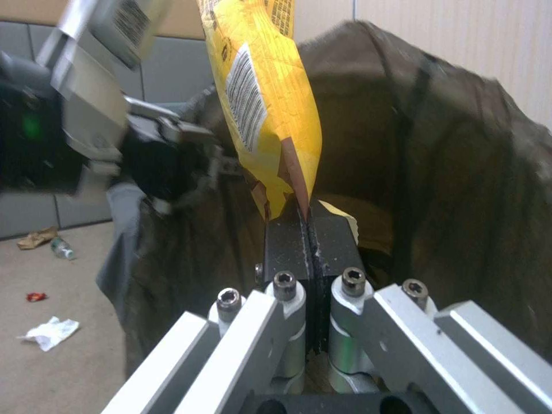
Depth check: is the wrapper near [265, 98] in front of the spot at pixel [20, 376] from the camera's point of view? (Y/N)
Y.

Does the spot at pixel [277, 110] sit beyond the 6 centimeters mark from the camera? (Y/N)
Y.

